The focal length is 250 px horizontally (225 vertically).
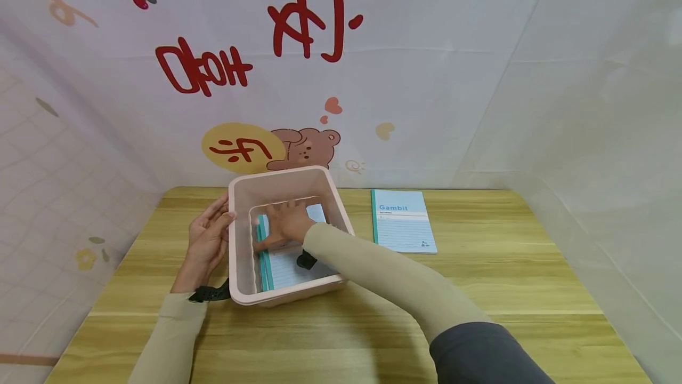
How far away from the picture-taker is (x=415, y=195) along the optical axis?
0.70 meters

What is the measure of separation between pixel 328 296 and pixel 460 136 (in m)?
0.50

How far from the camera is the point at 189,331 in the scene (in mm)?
375

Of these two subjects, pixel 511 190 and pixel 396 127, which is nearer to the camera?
pixel 396 127

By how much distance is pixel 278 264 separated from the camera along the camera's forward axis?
51.2 cm

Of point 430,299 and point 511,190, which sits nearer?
point 430,299

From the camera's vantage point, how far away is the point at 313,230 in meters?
0.41

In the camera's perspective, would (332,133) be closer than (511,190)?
Yes

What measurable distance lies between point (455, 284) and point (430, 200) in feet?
0.81

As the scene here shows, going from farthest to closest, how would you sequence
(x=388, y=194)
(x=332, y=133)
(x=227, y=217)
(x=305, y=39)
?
1. (x=388, y=194)
2. (x=332, y=133)
3. (x=227, y=217)
4. (x=305, y=39)

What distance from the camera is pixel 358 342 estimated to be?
0.45 m

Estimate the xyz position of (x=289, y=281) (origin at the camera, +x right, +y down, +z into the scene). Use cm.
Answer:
(-10.1, 19.8, 49.7)

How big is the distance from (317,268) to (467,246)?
1.231 feet

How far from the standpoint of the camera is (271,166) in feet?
2.08

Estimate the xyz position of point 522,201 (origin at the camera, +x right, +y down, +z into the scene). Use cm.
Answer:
(52.9, 3.4, 72.0)

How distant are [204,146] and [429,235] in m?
0.57

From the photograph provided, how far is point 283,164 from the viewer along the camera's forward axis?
2.090 ft

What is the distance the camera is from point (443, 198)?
0.70m

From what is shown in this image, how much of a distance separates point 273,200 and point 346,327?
330 millimetres

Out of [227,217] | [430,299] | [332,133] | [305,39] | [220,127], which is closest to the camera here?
[430,299]

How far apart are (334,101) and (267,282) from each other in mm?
423

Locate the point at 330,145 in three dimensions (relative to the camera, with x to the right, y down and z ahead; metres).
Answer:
(-0.023, -0.123, 0.606)

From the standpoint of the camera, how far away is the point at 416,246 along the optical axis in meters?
0.58
